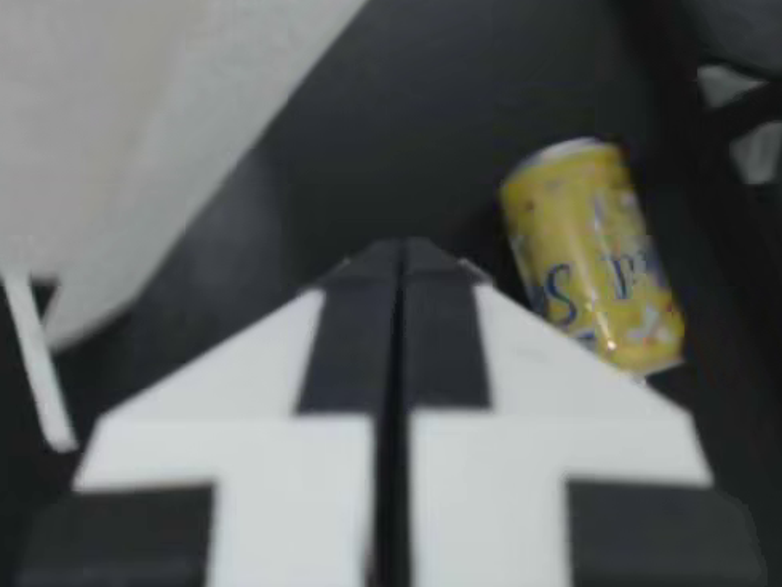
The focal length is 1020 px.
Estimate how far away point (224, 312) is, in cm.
45.6
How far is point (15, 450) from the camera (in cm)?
39.6
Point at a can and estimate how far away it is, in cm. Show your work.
Position in the image: (587, 261)
Edge pixels: (526, 287), (651, 241)
Span in pixels = √((651 − 526)² + (287 − 241)²) = 133 px
Physical span ≈ 6.4 cm
Depth = focal length × physical span ÷ span in pixels = 1020 × 6.4 ÷ 133 = 49.1 cm
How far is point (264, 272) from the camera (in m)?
0.471
